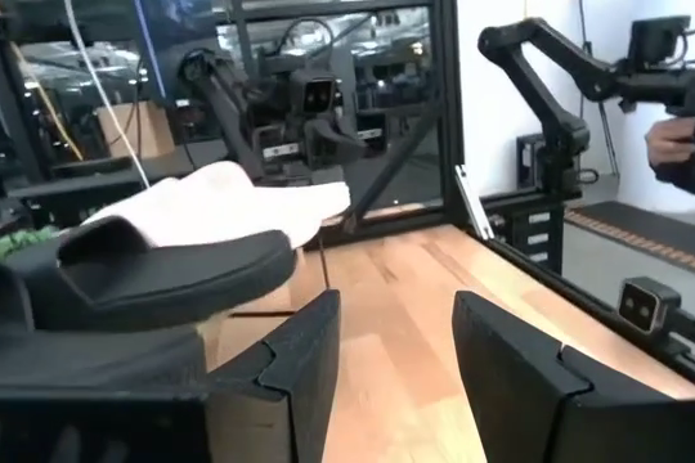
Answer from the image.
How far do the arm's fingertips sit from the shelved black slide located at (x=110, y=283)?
23.5cm
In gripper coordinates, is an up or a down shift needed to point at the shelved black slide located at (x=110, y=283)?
down
